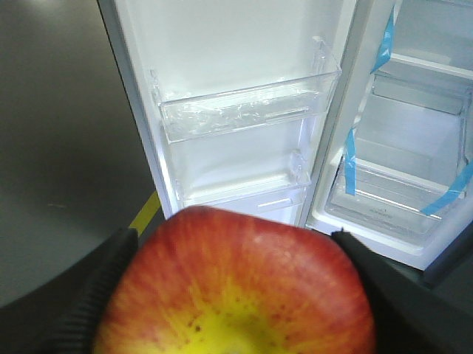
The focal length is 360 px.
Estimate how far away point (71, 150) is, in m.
1.501
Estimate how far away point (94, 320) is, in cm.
7.8
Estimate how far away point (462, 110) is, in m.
1.131
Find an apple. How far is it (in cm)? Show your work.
Location: (224, 282)
Endpoints: (120, 280), (359, 280)
Size in pixels = 359 - 120 = 239 px
Real size ≈ 5.7 cm
Depth = focal length · real size / size in pixels = 360 · 5.7 / 239 = 8.6 cm
